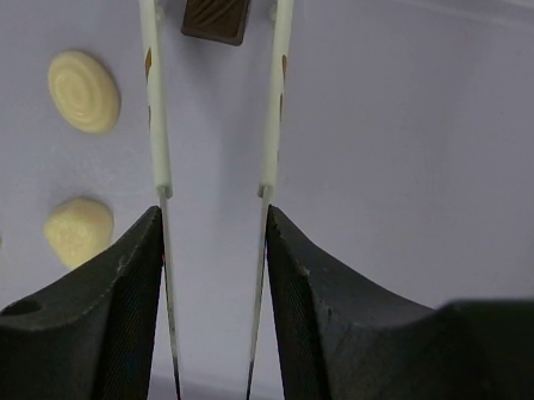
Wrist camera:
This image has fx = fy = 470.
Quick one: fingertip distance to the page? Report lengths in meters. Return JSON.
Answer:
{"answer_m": null}
